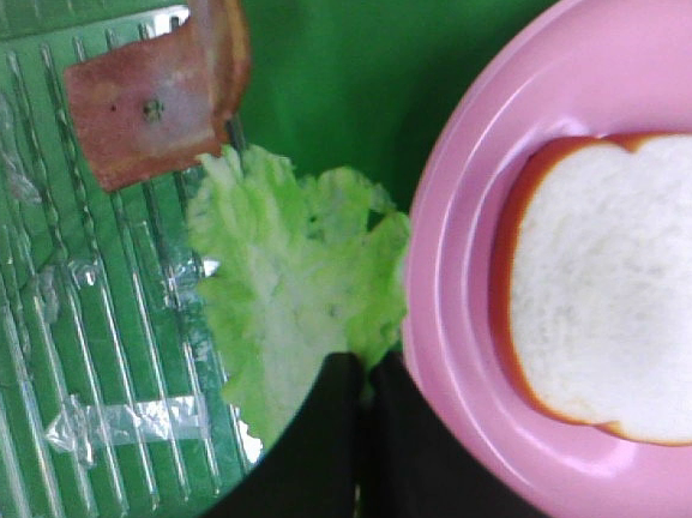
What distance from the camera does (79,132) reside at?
0.196 metres

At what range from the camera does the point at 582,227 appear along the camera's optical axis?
0.609ft

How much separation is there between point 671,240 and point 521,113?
0.061 meters

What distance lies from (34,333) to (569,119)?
194mm

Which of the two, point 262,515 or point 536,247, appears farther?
point 536,247

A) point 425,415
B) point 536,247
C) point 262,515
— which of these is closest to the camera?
point 262,515

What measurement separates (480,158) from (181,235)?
0.340 ft

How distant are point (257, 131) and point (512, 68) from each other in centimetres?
8.5

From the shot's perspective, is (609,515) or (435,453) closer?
(435,453)

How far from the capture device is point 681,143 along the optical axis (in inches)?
7.22

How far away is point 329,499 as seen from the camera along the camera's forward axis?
0.231 feet

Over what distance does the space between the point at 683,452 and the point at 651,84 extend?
129 millimetres

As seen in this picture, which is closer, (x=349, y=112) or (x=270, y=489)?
(x=270, y=489)

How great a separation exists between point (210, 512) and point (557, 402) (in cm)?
15.0

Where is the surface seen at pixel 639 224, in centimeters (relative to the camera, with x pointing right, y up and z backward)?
(9.2, 1.1, -18.5)

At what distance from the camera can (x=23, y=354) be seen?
0.676ft

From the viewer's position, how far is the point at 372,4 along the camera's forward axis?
0.648 feet

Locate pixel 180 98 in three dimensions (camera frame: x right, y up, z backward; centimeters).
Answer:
(-5.5, 5.3, -19.6)

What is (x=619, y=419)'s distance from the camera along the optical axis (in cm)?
19.3

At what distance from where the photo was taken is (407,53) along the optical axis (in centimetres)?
20.0

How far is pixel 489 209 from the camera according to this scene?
20.0 cm

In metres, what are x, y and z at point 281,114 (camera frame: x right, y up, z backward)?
(-0.022, 0.049, -0.201)

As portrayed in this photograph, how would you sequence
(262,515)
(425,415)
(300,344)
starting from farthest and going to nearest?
(300,344) > (425,415) > (262,515)
